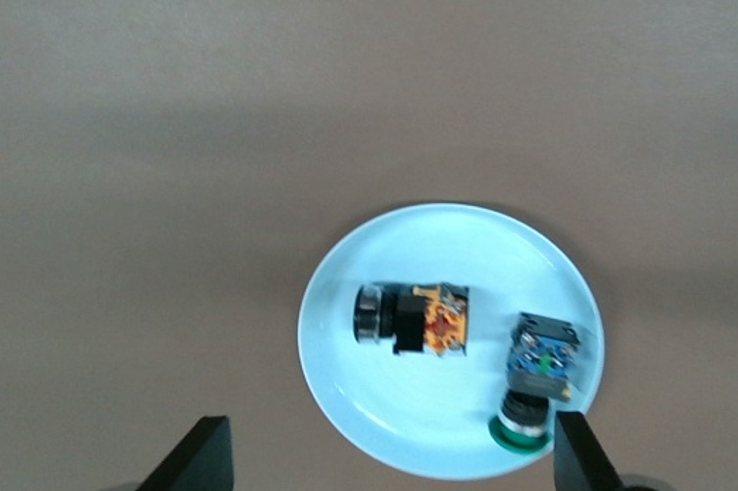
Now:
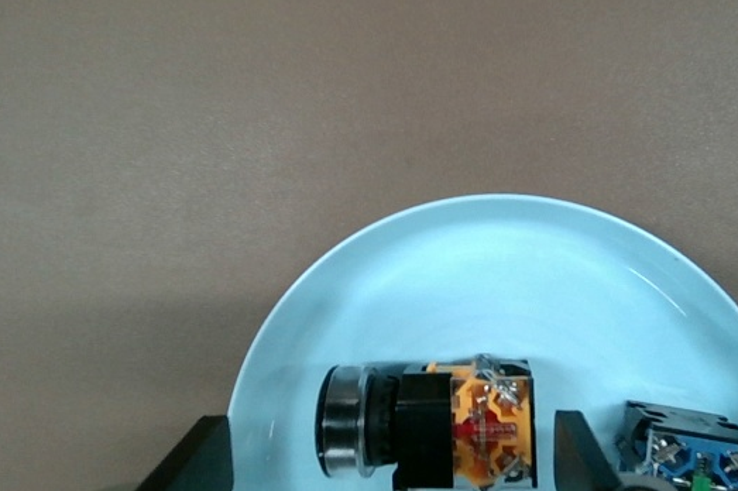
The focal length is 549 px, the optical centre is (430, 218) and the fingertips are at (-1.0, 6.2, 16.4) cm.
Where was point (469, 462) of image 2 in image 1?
[431, 340]
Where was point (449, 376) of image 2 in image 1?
[424, 298]
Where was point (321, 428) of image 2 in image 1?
[356, 319]
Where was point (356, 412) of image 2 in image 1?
[375, 313]
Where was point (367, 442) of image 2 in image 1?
[380, 327]
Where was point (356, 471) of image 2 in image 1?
[373, 341]
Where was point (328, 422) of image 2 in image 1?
[360, 317]
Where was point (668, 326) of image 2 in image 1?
[547, 275]
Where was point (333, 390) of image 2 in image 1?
[363, 301]
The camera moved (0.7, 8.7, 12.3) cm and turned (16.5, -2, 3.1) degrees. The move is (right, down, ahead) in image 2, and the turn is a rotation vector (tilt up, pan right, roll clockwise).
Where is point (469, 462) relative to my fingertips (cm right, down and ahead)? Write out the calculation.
In image 1: (431, 340)
Lens distortion: small
Corrected for the turn = (431, 340) rotated by (-16.5, 2, -3.1) degrees = (464, 522)
Disparity in y = 522 − 462 = 60 px
Pixels from centre = 522 − 218 = 304 px
Depth = (focal length × move down − pixels from centre × move ahead) / disparity = (549 × 8.7 − 304 × 12.3) / 60 = (4776.3 − 3739.2) / 60 = 1037.1 / 60 = 17.3 cm
Right of the camera = (x − centre x) × depth / focal length = (469 − 430) × 17.3 / 549 = 1.2 cm
Down from the camera = (y − centre y) × depth / focal length = (462 − 218) × 17.3 / 549 = 7.7 cm
Offset = (right, down, depth) − fingertips = (1.2, 7.7, 17.3) − (-1.0, 6.2, 16.4) = (2.2, 1.5, 0.9) cm
Would the fingertips close on that exact spot? maybe
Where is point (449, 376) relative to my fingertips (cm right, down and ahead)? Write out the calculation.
In image 1: (424, 298)
Lens distortion: small
Corrected for the turn = (424, 298) rotated by (-16.5, 2, -3.1) degrees = (453, 471)
Disparity in y = 471 − 376 = 95 px
Pixels from centre = 471 − 218 = 253 px
Depth = (focal length × move down − pixels from centre × move ahead) / disparity = (549 × 8.7 − 253 × 12.3) / 95 = (4776.3 − 3111.9) / 95 = 1664.4 / 95 = 17.5 cm
Right of the camera = (x − centre x) × depth / focal length = (449 − 430) × 17.5 / 549 = 0.6 cm
Down from the camera = (y − centre y) × depth / focal length = (376 − 218) × 17.5 / 549 = 5.0 cm
Offset = (right, down, depth) − fingertips = (0.6, 5.0, 17.5) − (-1.0, 6.2, 16.4) = (1.6, -1.2, 1.1) cm
Would the fingertips close on that exact spot? maybe
